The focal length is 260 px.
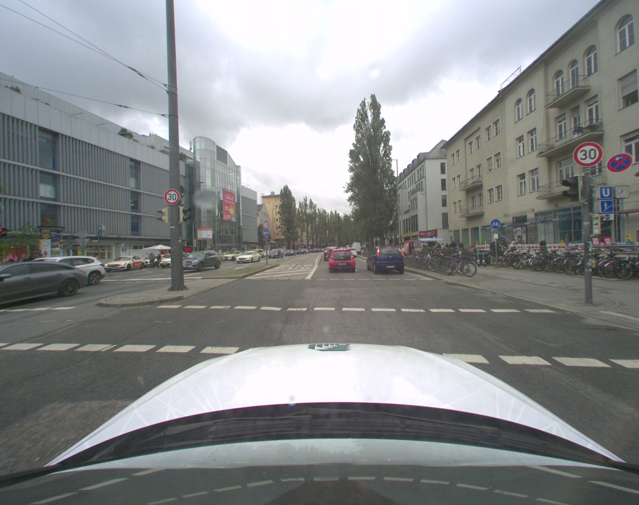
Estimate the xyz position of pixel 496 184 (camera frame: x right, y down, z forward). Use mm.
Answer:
(21523, -8185, 30529)

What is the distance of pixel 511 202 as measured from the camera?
28038mm

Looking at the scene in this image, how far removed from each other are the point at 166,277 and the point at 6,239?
7.30 m

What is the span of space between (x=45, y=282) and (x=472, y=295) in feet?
47.1

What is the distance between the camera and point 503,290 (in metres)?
8.22

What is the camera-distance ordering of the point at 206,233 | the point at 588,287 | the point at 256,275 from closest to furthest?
the point at 588,287 → the point at 256,275 → the point at 206,233

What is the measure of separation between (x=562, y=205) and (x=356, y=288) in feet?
78.5

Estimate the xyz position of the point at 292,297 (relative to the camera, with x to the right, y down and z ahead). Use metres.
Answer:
(-0.84, 1.39, 8.25)

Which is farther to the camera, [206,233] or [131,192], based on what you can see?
[206,233]

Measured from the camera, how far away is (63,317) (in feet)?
21.9

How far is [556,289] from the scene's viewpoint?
782 cm

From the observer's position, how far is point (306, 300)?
752cm

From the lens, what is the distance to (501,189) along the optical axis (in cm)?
2987

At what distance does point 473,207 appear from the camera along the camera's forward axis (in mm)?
36640

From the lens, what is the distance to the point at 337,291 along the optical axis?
8993mm

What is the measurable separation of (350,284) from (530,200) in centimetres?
2600

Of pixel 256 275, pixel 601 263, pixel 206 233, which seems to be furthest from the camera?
pixel 206 233

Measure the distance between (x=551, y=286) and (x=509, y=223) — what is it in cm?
2491

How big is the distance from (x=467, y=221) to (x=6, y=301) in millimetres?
43463

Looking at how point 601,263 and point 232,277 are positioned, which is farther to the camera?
point 232,277

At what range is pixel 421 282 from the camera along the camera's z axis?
417 inches

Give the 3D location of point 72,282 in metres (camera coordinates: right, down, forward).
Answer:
(-9.65, 1.15, 10.34)

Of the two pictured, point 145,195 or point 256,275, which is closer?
point 256,275
